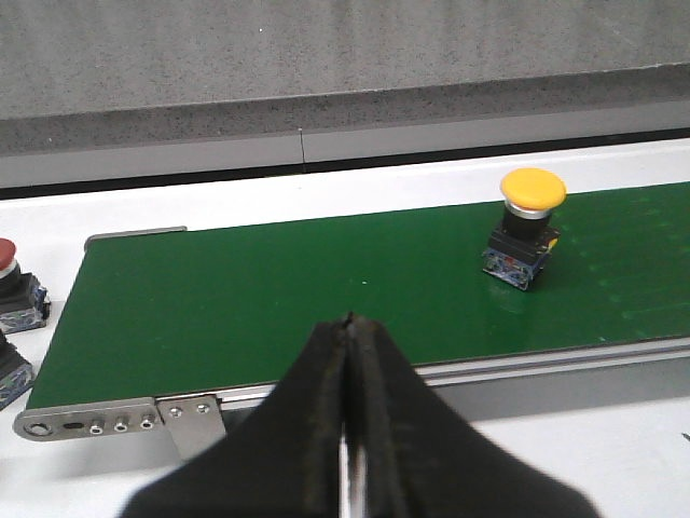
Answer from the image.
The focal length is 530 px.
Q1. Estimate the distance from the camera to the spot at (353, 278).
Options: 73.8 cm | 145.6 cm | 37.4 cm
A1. 37.4 cm

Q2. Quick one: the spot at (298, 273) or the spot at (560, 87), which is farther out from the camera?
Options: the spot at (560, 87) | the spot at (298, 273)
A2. the spot at (560, 87)

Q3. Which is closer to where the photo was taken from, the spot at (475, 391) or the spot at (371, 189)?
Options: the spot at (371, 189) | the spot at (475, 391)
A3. the spot at (475, 391)

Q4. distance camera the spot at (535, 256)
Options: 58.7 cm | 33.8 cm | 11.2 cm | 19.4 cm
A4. 33.8 cm

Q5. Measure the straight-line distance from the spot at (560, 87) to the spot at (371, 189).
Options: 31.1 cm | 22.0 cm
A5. 22.0 cm

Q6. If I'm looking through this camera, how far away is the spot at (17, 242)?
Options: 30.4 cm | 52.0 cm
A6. 52.0 cm

